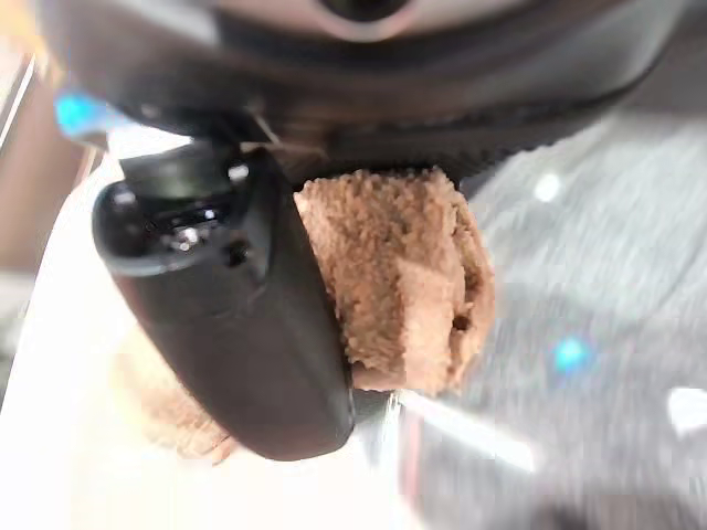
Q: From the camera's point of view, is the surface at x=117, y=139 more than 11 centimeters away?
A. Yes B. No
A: B.
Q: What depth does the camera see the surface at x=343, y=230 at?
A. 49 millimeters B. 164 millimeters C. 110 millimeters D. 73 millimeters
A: D.
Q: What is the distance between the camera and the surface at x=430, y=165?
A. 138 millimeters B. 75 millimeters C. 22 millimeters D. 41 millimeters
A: B.
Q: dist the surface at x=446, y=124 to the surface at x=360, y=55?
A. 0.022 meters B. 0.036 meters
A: A.
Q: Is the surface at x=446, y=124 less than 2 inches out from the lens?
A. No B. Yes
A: A.
